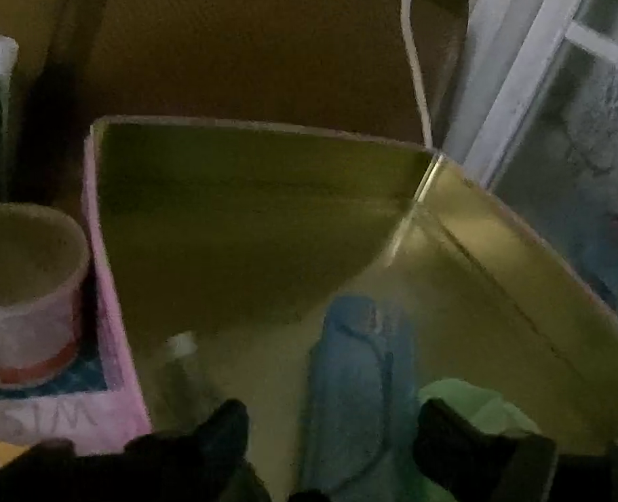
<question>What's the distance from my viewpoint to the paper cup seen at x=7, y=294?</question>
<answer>approximately 187 millimeters</answer>
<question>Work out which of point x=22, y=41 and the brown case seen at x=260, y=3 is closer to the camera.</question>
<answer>point x=22, y=41</answer>
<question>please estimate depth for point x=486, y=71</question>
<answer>approximately 491 millimeters</answer>
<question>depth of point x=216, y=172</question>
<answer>approximately 355 millimeters</answer>
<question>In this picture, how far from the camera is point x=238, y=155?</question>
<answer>approximately 354 millimeters</answer>
